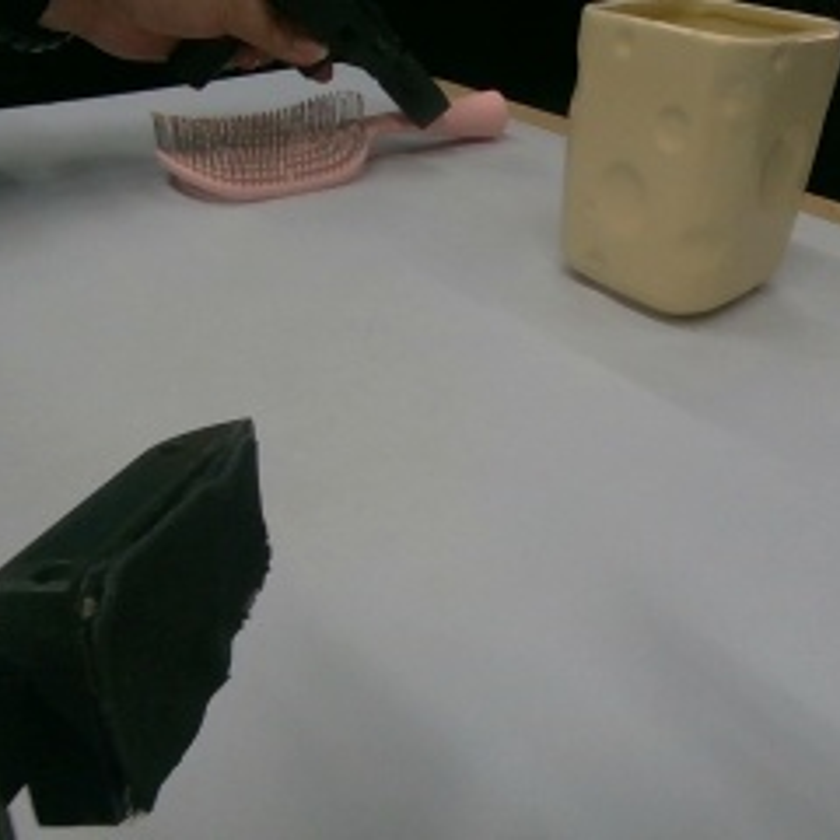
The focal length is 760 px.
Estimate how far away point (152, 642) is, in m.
0.07
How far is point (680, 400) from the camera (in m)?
0.27
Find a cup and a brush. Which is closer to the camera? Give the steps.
Cup: pixel (698, 148), depth ≈ 27.7 cm
Brush: pixel (271, 148), depth ≈ 42.7 cm
Depths: 27.7 < 42.7
Answer: cup
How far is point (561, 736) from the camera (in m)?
0.17
